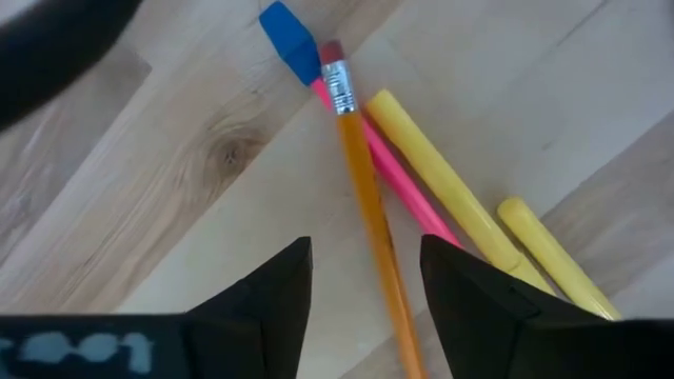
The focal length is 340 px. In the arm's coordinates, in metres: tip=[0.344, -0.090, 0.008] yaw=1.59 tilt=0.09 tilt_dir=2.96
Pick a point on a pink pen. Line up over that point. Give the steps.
Pink pen: at (395, 184)
Where the gripper would land: (367, 238)
Error right in the picture ≈ 0.009 m
Error up in the picture ≈ 0.020 m
Picture right, in the arm's axes = (cos(yaw), sin(yaw)) = (cos(1.59), sin(1.59)) = (-0.019, 1.000)
Picture up, in the arm's axes = (-sin(yaw), cos(yaw)) = (-1.000, -0.019)
Move = error right * picture right + error up * picture up = 0.009 * (-0.019, 1.000) + 0.020 * (-1.000, -0.019) = (-0.020, 0.009) m
New position = tip + move = (0.344, -0.090) + (-0.020, 0.009) = (0.324, -0.081) m
Distance to move = sqrt((-0.020)^2 + 0.009^2) = 0.022 m
Lined up already (within 0.02 m)? 0.022 >= 0.02, so no
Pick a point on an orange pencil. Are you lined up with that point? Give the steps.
Orange pencil: at (362, 180)
Where the gripper would land: (367, 238)
Error right in the picture ≈ -0.002 m
Error up in the picture ≈ 0.022 m
Picture right, in the arm's axes = (cos(yaw), sin(yaw)) = (cos(1.59), sin(1.59)) = (-0.019, 1.000)
Picture up, in the arm's axes = (-sin(yaw), cos(yaw)) = (-1.000, -0.019)
Move = error right * picture right + error up * picture up = -0.002 * (-0.019, 1.000) + 0.022 * (-1.000, -0.019) = (-0.022, -0.002) m
New position = tip + move = (0.344, -0.090) + (-0.022, -0.002) = (0.322, -0.092) m
Distance to move = sqrt((-0.022)^2 + (-0.002)^2) = 0.022 m
Lined up (within 0.02 m)? 0.022 >= 0.02, so no
